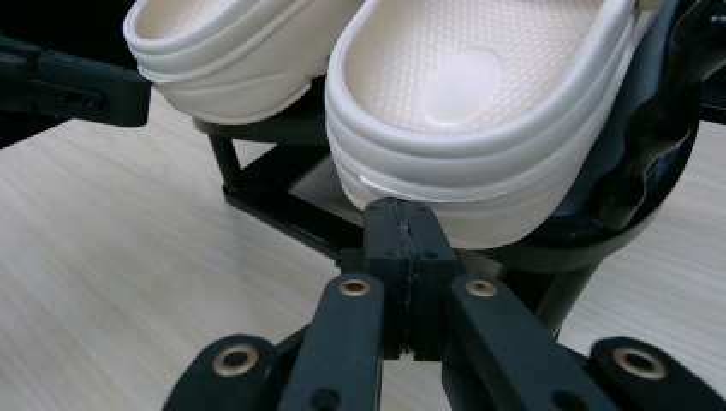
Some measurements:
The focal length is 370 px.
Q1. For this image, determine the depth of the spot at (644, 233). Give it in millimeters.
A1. 275 millimeters

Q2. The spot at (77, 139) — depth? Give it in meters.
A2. 0.403 meters

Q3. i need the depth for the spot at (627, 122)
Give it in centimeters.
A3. 12.1 centimeters

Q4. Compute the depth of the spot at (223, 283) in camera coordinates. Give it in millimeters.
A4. 257 millimeters

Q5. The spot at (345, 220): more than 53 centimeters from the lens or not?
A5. no

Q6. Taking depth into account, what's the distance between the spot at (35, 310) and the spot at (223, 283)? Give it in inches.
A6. 4.9 inches

